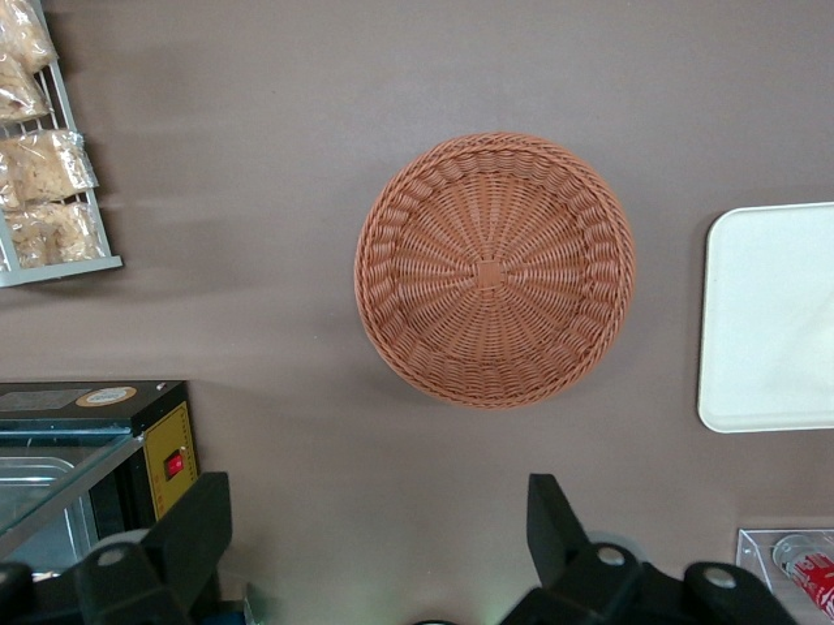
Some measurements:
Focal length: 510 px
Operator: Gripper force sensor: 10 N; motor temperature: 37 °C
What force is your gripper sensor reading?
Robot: 10 N
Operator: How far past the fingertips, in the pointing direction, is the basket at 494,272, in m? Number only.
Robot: 0.426
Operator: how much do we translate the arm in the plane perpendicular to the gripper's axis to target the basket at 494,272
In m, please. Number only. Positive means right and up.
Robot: [+0.099, +0.036]
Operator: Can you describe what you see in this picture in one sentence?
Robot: A round woven basket sits on a grey-brown surface, with a white tray to its right, a rack of clear-wrapped packages at the upper left, a black and yellow appliance at the lower left, a red-labelled container at the lower right and black gripper parts along the bottom.
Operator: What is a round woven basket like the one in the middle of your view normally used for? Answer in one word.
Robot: Holding
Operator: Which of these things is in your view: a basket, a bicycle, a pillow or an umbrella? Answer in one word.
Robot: Basket
